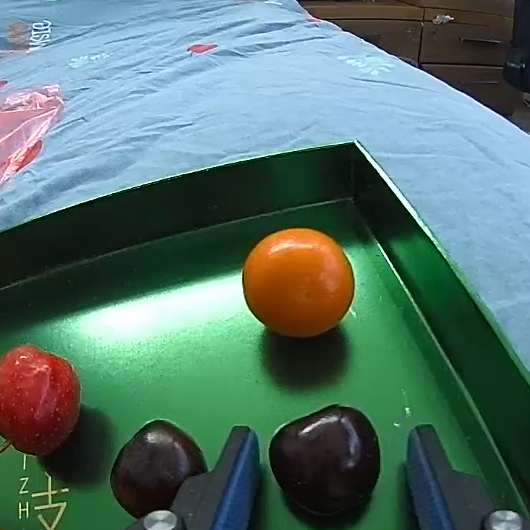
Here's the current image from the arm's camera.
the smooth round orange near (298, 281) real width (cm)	3.6
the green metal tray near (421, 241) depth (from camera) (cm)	15.5
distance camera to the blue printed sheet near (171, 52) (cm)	47.7
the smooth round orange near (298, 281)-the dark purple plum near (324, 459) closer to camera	dark purple plum
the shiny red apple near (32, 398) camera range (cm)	11.2
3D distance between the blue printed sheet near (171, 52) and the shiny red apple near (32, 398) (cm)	53.6
